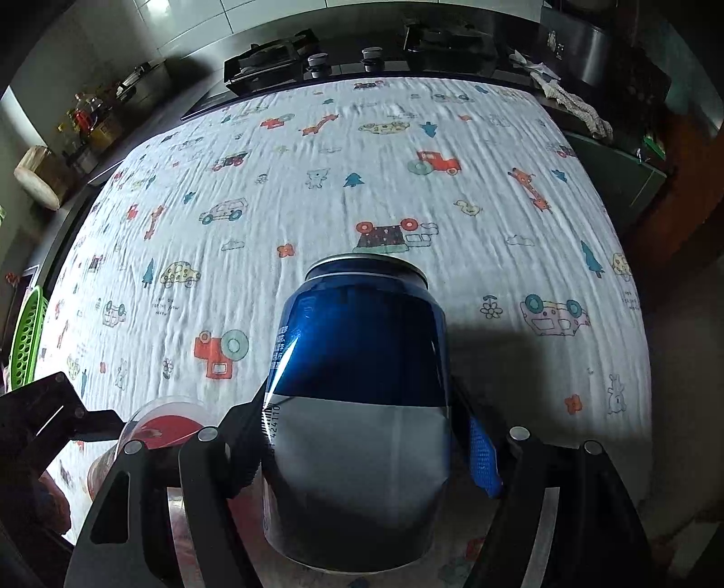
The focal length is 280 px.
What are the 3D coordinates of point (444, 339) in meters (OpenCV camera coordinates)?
(0.028, 0.011, 0.090)

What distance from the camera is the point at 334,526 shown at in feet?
0.219

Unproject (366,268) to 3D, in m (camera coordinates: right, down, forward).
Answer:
(0.002, -0.013, 0.093)

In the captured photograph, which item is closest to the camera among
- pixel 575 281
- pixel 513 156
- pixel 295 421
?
pixel 295 421

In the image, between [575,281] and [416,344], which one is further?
[575,281]

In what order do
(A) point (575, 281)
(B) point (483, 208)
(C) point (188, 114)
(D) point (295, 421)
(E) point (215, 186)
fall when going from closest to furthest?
(D) point (295, 421), (A) point (575, 281), (B) point (483, 208), (E) point (215, 186), (C) point (188, 114)

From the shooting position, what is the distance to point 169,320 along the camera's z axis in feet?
0.598

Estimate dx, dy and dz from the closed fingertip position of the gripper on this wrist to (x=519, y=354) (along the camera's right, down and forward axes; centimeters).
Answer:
(8.9, -1.0, 0.9)

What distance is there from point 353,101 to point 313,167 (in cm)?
14.4

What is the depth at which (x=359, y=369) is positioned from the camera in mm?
83

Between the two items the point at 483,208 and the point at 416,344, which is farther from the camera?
the point at 483,208

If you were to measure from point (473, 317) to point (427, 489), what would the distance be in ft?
0.340

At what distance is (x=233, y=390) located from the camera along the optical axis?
154mm

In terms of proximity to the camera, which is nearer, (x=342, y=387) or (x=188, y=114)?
(x=342, y=387)

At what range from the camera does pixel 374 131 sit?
23.7 cm

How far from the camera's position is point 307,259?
18.3 cm

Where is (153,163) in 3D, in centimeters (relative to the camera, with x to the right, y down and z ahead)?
(-34.4, -24.0, 31.9)

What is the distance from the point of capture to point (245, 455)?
0.235ft

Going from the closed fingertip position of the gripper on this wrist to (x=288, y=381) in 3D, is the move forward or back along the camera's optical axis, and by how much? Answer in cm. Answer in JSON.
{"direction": "back", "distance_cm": 4.5}

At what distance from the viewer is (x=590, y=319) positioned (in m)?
0.138

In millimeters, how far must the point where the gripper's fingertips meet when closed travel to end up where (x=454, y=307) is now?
69

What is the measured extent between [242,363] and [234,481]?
10.4 cm

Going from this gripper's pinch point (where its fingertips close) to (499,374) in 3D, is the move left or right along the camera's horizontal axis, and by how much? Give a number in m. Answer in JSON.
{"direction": "right", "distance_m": 0.075}

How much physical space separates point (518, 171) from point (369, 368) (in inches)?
8.78

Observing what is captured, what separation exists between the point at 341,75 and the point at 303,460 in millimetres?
507

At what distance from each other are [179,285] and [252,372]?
4.21 inches

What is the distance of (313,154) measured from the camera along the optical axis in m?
0.232
